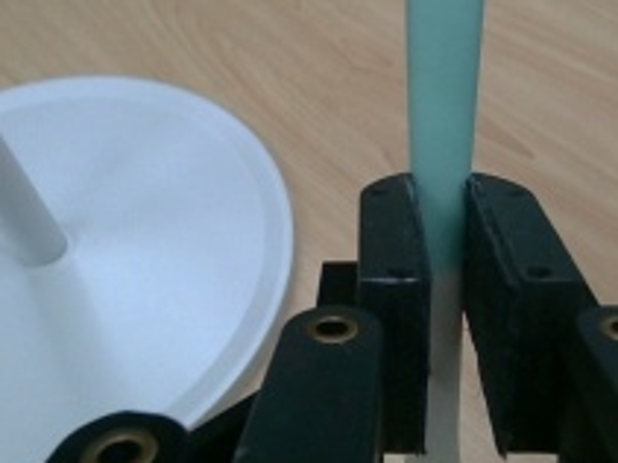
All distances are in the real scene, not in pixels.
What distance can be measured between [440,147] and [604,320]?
0.036 meters

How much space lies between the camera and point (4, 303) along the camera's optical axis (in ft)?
0.883

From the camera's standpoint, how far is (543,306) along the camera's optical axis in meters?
0.072

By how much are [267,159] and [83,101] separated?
0.102 metres

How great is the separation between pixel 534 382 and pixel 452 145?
35mm

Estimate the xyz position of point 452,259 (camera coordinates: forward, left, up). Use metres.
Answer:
(0.105, -0.024, -0.005)

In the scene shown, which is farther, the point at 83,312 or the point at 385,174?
the point at 385,174

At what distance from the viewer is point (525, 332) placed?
0.073m

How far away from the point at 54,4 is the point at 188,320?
0.244 m

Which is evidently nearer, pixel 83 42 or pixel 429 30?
pixel 429 30

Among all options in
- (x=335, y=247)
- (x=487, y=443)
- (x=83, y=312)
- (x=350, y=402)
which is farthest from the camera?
(x=335, y=247)

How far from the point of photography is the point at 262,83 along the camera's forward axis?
351 millimetres

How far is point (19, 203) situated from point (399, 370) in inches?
8.04

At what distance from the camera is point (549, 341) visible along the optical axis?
73 millimetres

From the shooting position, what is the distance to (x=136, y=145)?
314mm

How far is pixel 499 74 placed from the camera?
347 mm

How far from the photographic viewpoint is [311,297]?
10.77 inches

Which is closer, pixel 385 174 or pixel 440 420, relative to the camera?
pixel 440 420

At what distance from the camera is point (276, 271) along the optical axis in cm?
27.0

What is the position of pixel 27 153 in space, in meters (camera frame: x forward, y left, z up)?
(0.315, 0.131, 0.037)

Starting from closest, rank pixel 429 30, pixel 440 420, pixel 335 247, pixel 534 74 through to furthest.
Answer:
1. pixel 429 30
2. pixel 440 420
3. pixel 335 247
4. pixel 534 74

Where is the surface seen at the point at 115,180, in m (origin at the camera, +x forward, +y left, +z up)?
(0.303, 0.087, 0.024)

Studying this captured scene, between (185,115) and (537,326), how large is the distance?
274 mm
